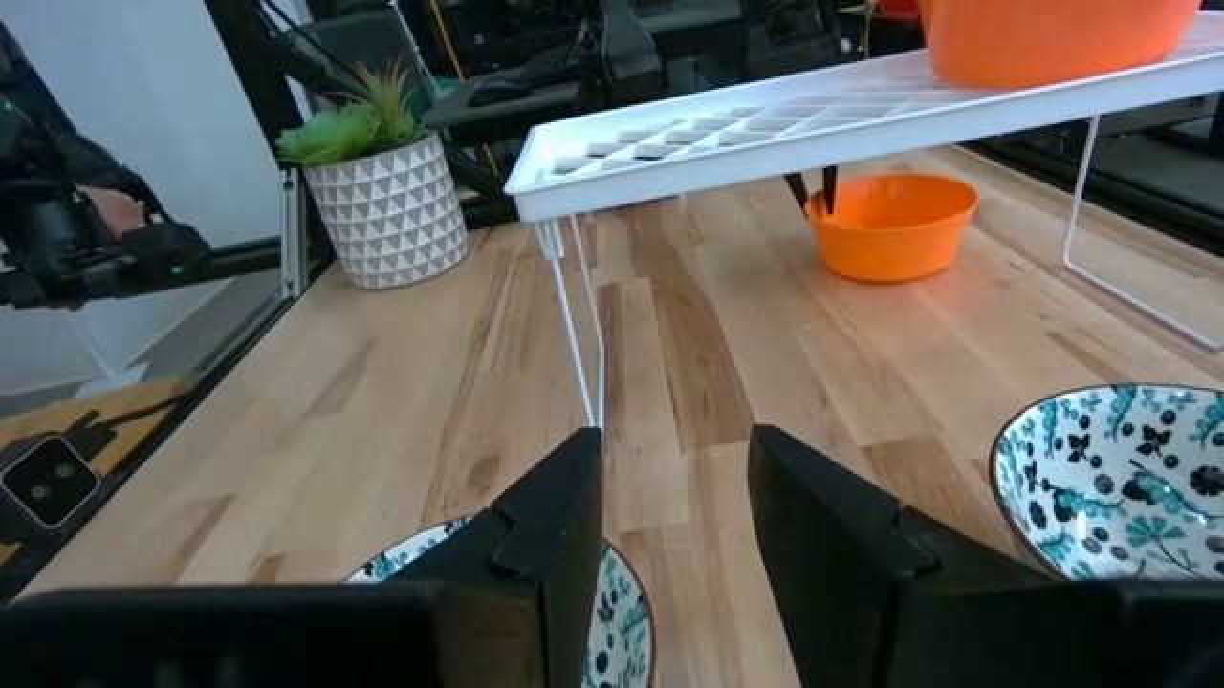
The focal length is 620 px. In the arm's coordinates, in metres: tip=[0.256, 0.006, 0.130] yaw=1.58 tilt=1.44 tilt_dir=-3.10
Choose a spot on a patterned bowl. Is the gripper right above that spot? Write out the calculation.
Patterned bowl: at (1106, 455)
Spot straight below the gripper: below the picture
Error right in the picture ≈ 0.154 m
Error up in the picture ≈ 0.099 m
Picture right, in the arm's axes = (cos(yaw), sin(yaw)) = (cos(1.58), sin(1.58)) = (-0.009, 1.000)
Picture up, in the arm's axes = (-sin(yaw), cos(yaw)) = (-1.000, -0.009)
Move = error right * picture right + error up * picture up = 0.154 * (-0.009, 1.000) + 0.099 * (-1.000, -0.009) = (-0.100, 0.153) m
Target = tip + move = (0.256, 0.006) + (-0.100, 0.153) = (0.156, 0.159) m
Length of the move = sqrt((-0.100)^2 + 0.153^2) = 0.183 m
Lined up (within 0.02 m)? 0.183 >= 0.02, so no
